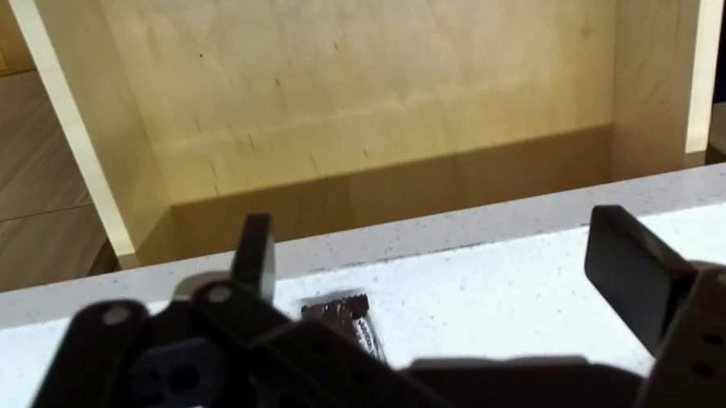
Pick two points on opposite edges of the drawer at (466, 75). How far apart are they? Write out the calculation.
Real size ≈ 37.0 cm
Endpoints: (42, 75), (712, 75)
Apparent size = 712 - 42 = 670 px
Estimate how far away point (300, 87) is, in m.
0.419
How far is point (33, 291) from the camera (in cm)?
34.1
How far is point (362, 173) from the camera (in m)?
0.450
